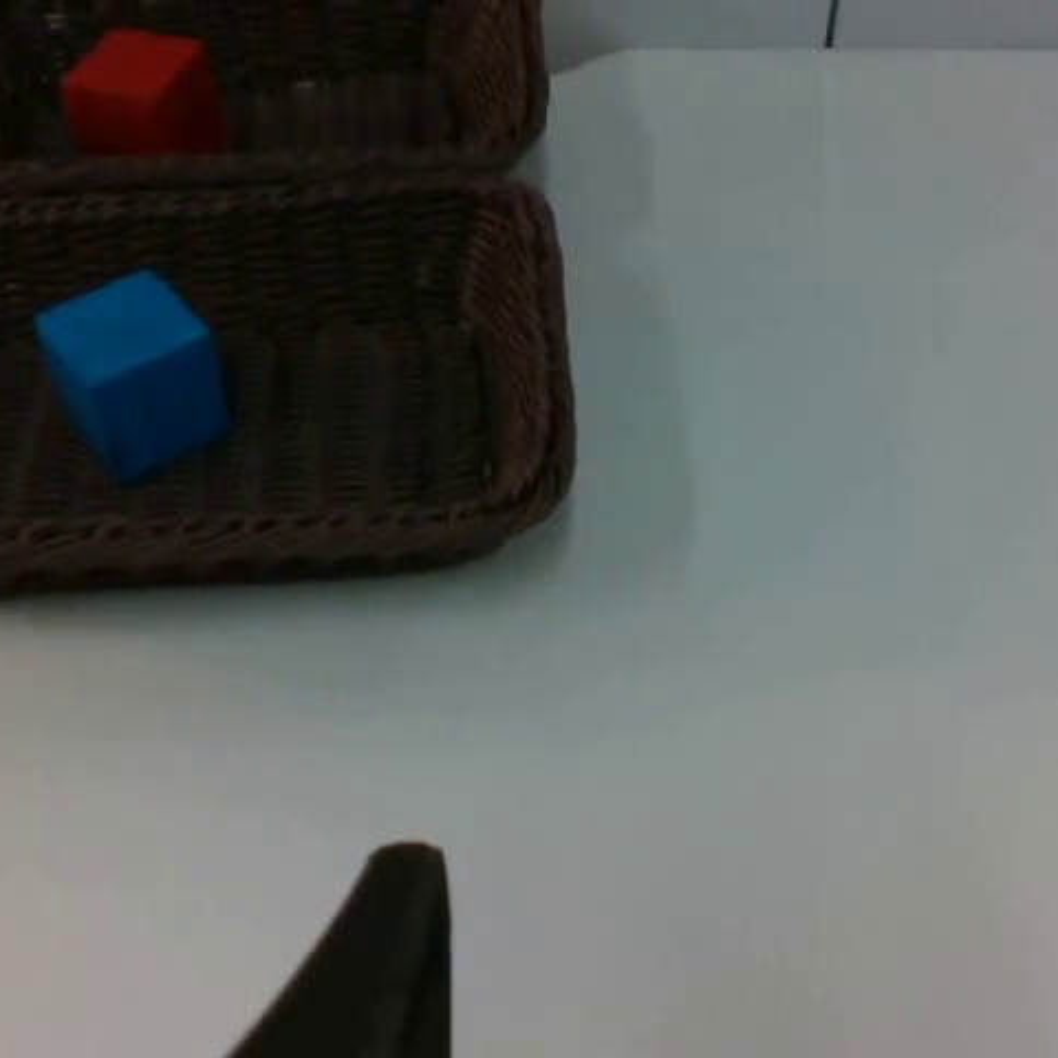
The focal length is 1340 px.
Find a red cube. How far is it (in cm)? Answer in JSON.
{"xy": [142, 93], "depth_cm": 60.4}
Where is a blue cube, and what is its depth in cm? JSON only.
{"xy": [131, 371], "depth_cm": 49.6}
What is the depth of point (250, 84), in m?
0.709
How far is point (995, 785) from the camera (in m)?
0.439
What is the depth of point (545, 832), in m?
0.437
